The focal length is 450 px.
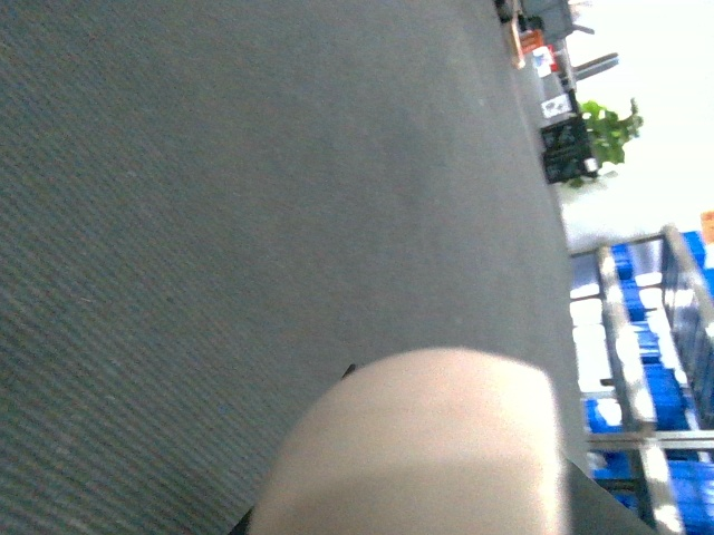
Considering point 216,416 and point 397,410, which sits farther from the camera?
point 216,416

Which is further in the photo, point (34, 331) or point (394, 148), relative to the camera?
point (394, 148)

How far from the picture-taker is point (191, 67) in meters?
0.15

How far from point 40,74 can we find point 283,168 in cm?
8.8

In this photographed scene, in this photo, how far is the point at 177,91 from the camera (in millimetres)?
141

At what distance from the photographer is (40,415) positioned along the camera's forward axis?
94 millimetres

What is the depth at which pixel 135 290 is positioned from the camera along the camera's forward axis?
11.7 centimetres

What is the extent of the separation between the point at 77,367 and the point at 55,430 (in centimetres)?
1.4

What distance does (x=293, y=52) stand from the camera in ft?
0.68

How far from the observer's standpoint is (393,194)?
276mm

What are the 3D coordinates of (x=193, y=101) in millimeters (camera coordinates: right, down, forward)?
(-58, -59, 146)

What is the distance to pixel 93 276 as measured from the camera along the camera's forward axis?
0.354 feet

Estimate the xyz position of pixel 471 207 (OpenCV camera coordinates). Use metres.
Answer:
(0.100, -0.070, 0.436)

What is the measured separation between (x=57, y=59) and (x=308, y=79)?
12.2cm

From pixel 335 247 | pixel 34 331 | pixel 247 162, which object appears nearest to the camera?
pixel 34 331

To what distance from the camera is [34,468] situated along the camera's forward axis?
0.09 metres

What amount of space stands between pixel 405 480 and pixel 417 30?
41.6cm

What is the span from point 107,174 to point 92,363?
1.93 inches

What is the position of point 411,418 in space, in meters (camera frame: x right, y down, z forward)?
(0.007, 0.023, 0.073)

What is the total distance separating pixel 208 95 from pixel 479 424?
5.51 inches

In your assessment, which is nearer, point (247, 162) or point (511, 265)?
point (247, 162)

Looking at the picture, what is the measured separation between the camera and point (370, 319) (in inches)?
8.78

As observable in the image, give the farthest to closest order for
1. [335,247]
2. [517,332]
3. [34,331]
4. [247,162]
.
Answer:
[517,332], [335,247], [247,162], [34,331]
